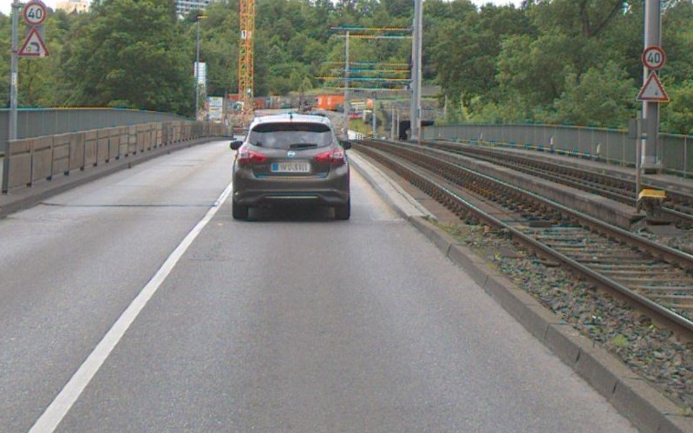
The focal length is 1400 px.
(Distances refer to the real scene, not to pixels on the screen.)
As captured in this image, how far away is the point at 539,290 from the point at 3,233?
8.53 metres

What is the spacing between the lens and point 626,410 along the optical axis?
25.3 feet

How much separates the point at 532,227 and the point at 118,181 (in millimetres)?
12415

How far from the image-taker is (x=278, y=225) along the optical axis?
64.0ft

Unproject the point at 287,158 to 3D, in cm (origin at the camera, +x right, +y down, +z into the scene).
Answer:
(-84, -79, 1987)

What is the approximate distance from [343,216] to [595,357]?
1179 centimetres

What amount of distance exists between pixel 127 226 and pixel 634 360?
1115cm

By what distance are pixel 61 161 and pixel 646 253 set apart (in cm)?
1410

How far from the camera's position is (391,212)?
74.2 ft

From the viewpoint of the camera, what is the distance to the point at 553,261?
15.0m

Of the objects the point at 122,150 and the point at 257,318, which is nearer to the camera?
the point at 257,318

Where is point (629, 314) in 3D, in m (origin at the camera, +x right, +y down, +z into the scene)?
(2.36, 0.77, 11.84)

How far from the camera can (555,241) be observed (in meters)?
18.4

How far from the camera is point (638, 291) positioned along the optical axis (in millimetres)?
13454

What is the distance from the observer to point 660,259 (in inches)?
654

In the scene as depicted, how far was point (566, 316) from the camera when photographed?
34.0 feet

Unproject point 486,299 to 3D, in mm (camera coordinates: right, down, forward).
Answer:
(1202, 681, 12171)

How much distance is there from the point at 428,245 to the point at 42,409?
9.77m

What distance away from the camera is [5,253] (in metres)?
15.6
